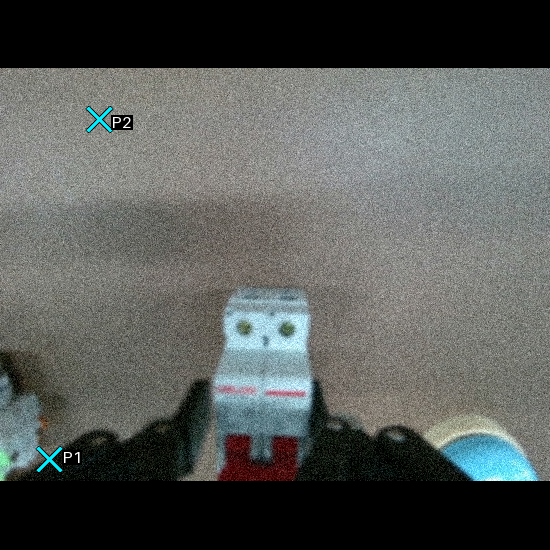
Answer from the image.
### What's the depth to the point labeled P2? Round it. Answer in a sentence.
The distance between the lens and the point labeled P2 is 16 centimetres.

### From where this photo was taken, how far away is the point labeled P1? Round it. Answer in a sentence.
The estimated depth of the point labeled P1 from the camera is 10 centimetres.

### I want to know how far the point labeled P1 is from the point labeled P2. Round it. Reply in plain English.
Straight-line distance, the point labeled P1 to the point labeled P2: 14 centimetres.

